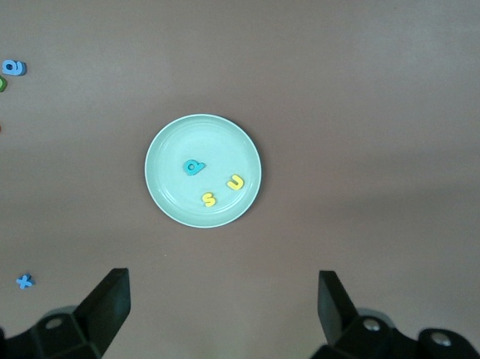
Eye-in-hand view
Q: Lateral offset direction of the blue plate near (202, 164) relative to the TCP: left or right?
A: left
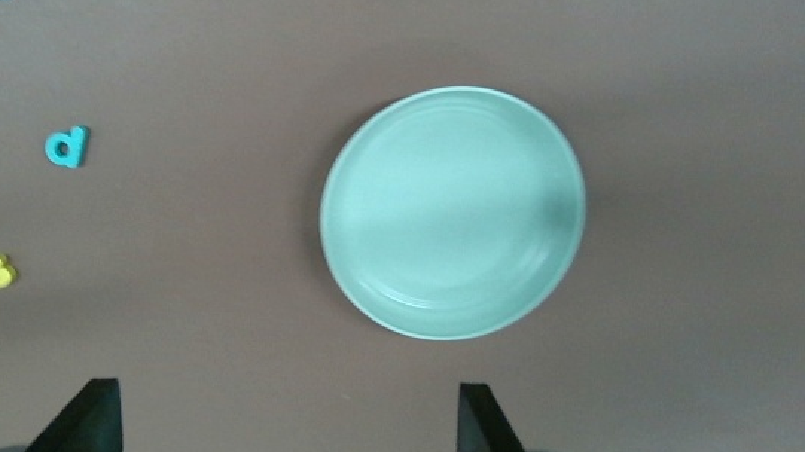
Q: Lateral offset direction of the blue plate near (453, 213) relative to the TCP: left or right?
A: right
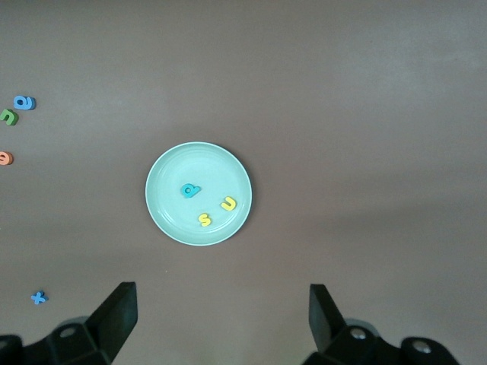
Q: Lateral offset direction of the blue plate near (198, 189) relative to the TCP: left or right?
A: left
